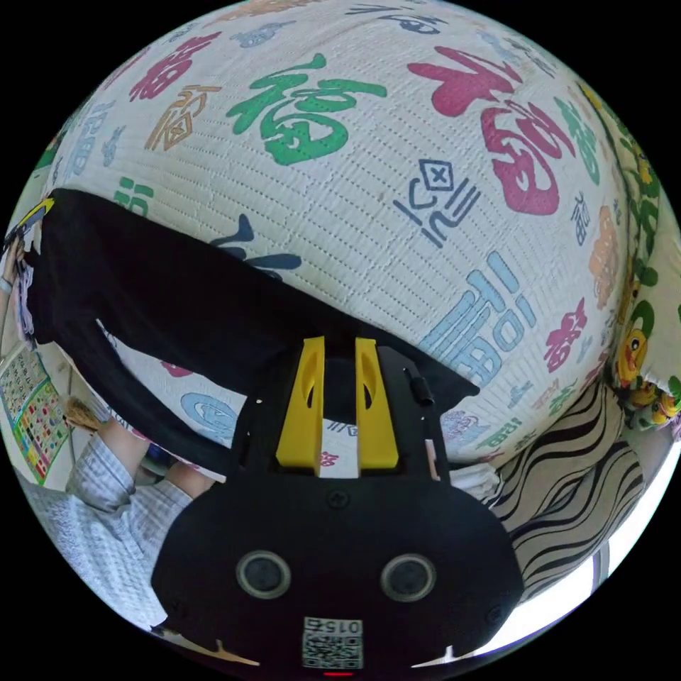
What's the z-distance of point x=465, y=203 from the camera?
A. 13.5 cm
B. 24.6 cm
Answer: A
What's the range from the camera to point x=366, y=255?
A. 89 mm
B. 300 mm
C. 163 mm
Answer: C
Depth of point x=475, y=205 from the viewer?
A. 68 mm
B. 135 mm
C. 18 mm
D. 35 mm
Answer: B
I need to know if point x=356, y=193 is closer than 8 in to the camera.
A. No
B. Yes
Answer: B
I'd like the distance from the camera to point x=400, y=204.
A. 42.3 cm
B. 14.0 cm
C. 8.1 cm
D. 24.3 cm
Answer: B
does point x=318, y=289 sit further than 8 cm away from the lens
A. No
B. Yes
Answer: B
